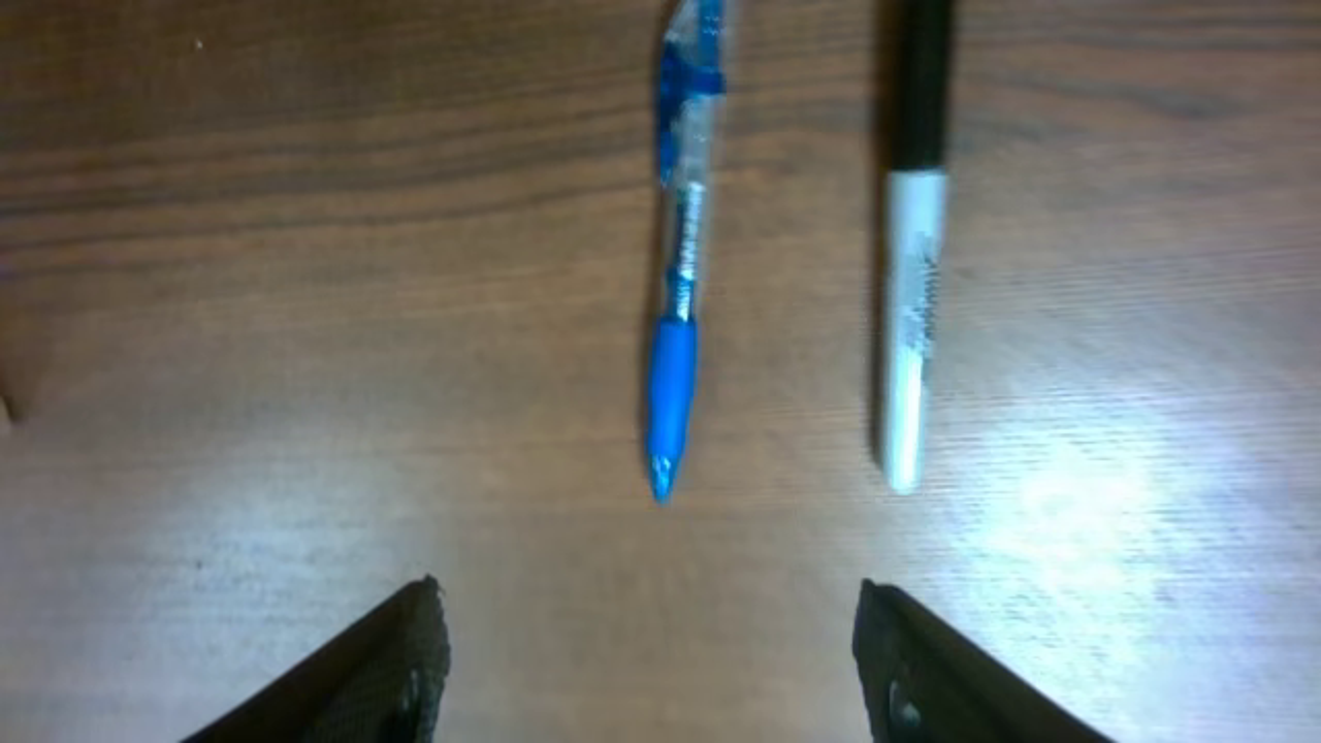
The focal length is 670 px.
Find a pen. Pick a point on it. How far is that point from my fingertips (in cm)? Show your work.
Where the fingertips would meet: pixel (653, 615), depth ≈ 9.5 cm
Pen: pixel (896, 442), depth ≈ 18.5 cm
Ahead = object depth − fingertip depth = 18.5 − 9.5 = 9.0 cm
Right of the fingertips ≈ 6.7 cm
Down from the fingertips ≈ -1.4 cm
Distance = √(ahead² + right² + down²) = √(9.0² + 6.7² + (-1.4)²) = 11.3 cm
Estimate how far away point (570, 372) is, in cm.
19.8
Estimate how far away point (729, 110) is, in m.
0.17
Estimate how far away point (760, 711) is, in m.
0.23
